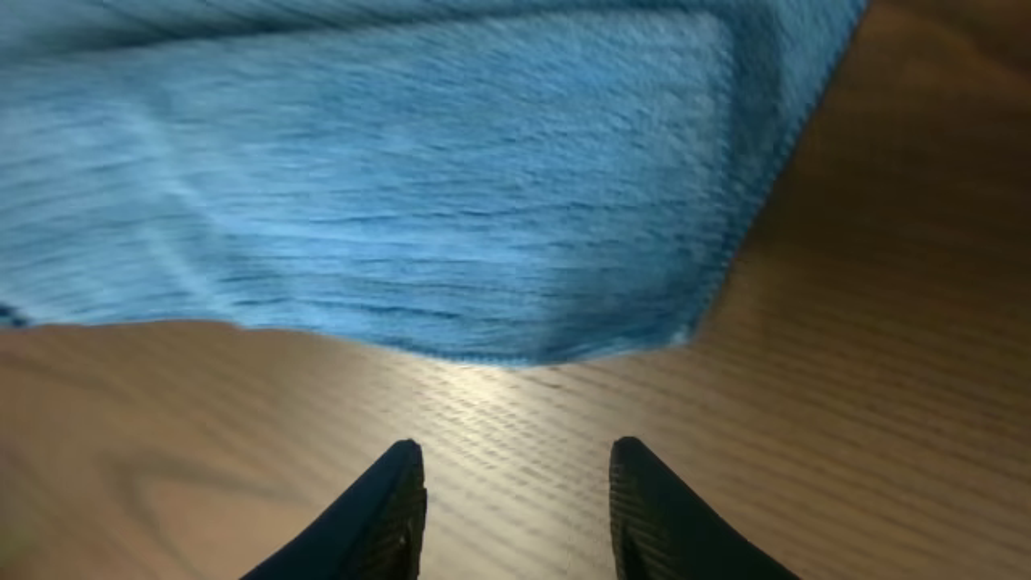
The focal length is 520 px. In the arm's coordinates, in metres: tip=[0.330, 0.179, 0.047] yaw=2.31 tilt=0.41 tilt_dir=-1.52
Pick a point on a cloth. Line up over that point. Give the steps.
Cloth: at (453, 179)
Going straight down, the gripper lands at: (576, 376)
Gap right in the image ≈ -0.030 m
Gap up in the image ≈ 0.055 m
Image right, in the arm's axes = (cos(yaw), sin(yaw)) = (cos(2.31), sin(2.31)) = (-0.674, 0.739)
Image up, in the arm's axes = (-sin(yaw), cos(yaw)) = (-0.739, -0.674)
Move = gap right × image right + gap up × image up = -0.030 × (-0.674, 0.739) + 0.055 × (-0.739, -0.674) = (-0.020, -0.059) m
Target = tip + move = (0.330, 0.179) + (-0.020, -0.059) = (0.310, 0.120) m
Distance to move = √((-0.020)² + (-0.059)²) = 0.062 m
Already lined up (within 0.02 m)? 0.062 ≥ 0.02, so no
